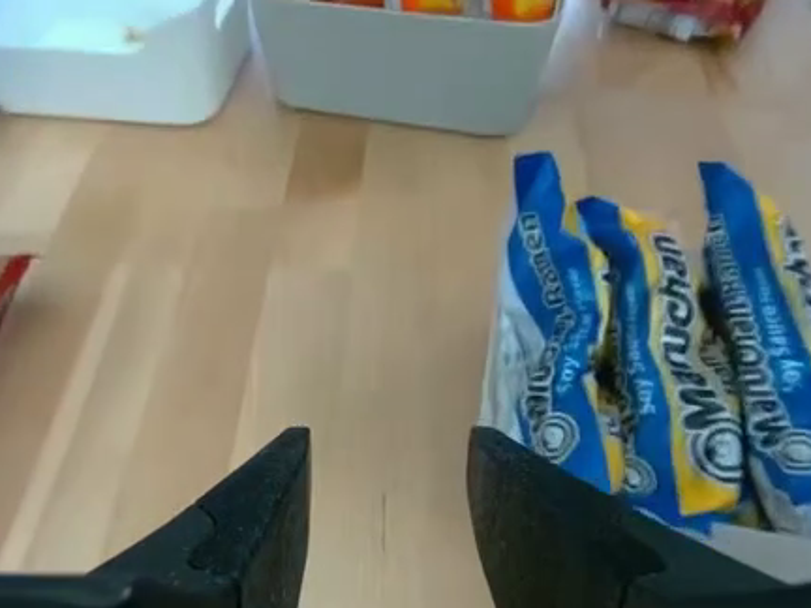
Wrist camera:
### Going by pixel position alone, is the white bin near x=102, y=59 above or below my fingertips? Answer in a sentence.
In the camera image, the white bin near x=102, y=59 is above the fingertips.

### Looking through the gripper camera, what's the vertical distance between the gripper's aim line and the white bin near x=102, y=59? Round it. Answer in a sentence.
Jog 10 cm up.

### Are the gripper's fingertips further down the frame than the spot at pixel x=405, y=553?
No.

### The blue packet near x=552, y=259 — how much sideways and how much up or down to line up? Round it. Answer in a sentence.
The offset is 6 cm to the right and 1 cm up.

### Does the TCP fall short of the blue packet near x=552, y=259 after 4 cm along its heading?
yes

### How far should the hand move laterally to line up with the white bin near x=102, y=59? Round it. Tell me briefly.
Close to 16 cm to the left.

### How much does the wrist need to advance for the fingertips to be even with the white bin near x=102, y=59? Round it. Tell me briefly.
Around 33 cm to go.

